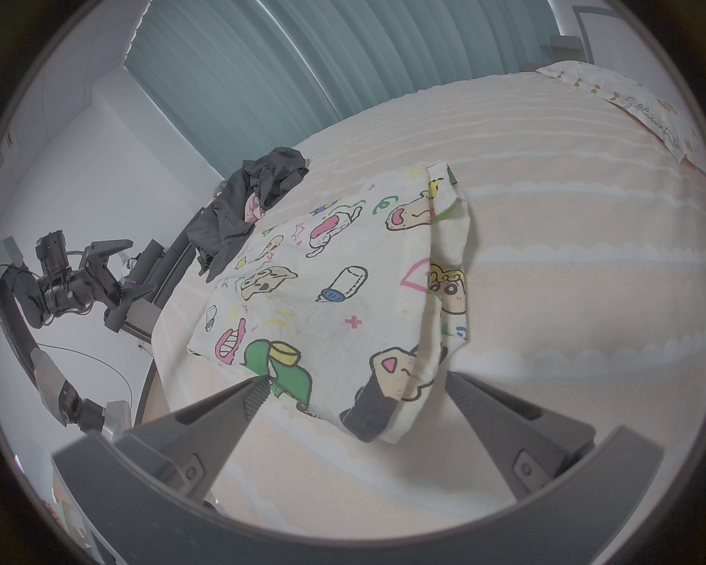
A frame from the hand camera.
When pixel (189, 321) and pixel (217, 167) are compared by distance to the camera, the closer is pixel (189, 321).
The additional distance from the camera to pixel (476, 211), beyond pixel (363, 256), is 27 millimeters.
Comparing how far pixel (355, 155) and pixel (320, 274) are from the camera, the farther is pixel (355, 155).
